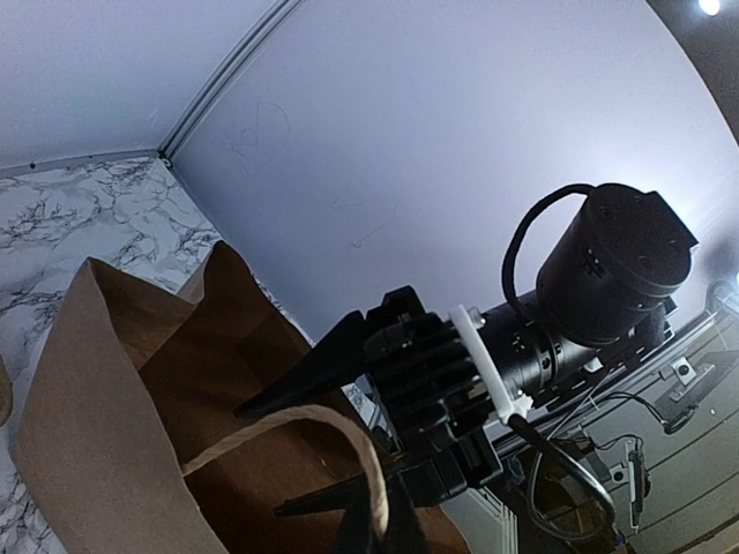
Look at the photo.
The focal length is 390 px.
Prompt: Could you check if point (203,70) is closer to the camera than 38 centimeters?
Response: nope

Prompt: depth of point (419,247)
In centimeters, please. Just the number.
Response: 72.6

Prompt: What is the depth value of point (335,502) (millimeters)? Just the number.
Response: 154

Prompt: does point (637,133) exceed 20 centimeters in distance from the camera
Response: yep

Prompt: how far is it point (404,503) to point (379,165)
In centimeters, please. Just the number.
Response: 67.4

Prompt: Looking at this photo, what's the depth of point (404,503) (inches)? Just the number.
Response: 3.0

